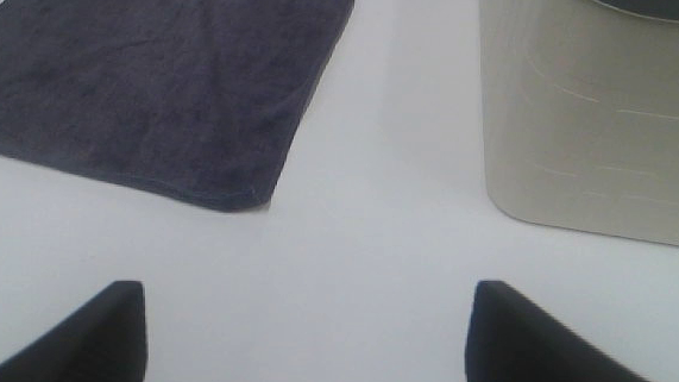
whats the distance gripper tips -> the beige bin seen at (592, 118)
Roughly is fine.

11 in

